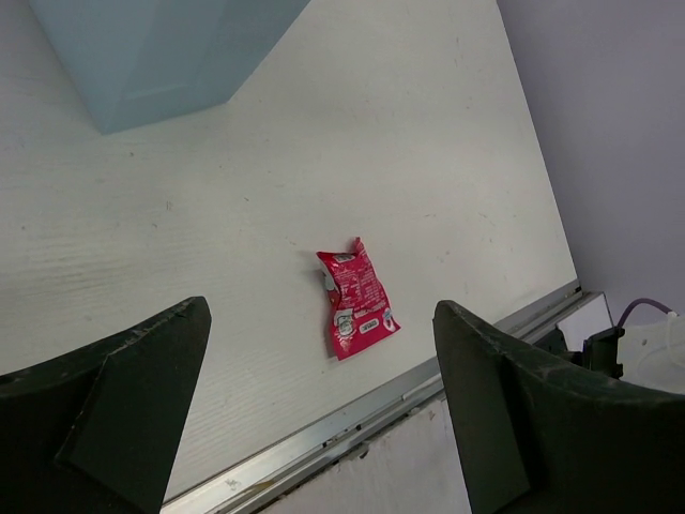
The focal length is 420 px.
- the pink-red packet L/R: Right.
- fingertips to the pink-red packet along approach axis: 13 centimetres.
